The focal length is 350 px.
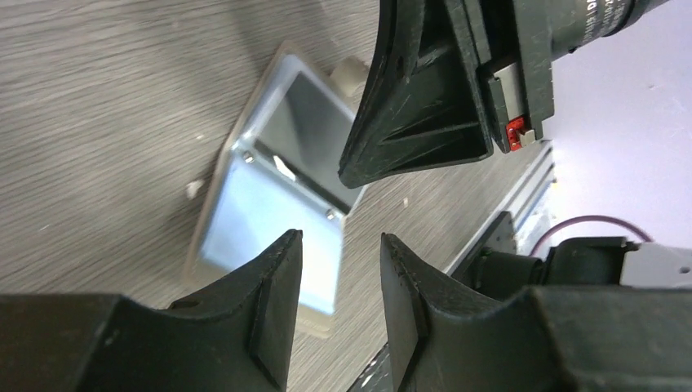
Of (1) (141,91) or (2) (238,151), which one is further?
(2) (238,151)

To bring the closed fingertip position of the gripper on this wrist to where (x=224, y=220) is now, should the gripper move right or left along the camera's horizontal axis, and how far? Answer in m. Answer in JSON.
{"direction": "left", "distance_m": 0.058}

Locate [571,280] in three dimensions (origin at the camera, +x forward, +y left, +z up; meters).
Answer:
(0.312, -0.201, -0.073)

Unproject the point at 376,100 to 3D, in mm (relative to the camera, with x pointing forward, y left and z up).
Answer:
(161, -14, 45)

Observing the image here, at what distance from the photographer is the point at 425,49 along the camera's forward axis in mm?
132

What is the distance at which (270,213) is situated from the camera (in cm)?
19.6

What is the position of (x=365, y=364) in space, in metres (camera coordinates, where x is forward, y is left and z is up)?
(0.286, -0.016, -0.135)

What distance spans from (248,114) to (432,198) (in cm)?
20.4

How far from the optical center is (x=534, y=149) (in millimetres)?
533

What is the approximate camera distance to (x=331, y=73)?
0.810 ft

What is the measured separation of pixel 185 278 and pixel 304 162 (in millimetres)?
92

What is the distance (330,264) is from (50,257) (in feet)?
0.464

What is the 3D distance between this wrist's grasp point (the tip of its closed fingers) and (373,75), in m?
0.079

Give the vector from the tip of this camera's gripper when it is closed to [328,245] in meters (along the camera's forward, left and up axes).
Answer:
(0.080, 0.009, -0.013)

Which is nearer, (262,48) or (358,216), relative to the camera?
(262,48)

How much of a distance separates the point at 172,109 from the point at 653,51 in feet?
1.839

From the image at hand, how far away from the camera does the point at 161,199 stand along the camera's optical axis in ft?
0.569

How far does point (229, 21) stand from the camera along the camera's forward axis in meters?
0.194

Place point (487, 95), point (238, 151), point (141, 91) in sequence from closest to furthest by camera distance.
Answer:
point (487, 95) < point (141, 91) < point (238, 151)

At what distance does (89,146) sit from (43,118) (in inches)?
0.71

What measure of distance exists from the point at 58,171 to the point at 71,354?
151 millimetres

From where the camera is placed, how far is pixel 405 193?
1.026 feet

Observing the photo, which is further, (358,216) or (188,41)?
(358,216)

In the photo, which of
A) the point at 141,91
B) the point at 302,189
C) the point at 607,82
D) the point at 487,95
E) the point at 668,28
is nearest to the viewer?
the point at 487,95

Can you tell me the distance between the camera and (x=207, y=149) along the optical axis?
18.9 centimetres

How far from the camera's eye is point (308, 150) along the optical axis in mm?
215

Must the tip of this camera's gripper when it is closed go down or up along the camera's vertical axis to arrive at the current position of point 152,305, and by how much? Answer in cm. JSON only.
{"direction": "down", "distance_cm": 3.5}
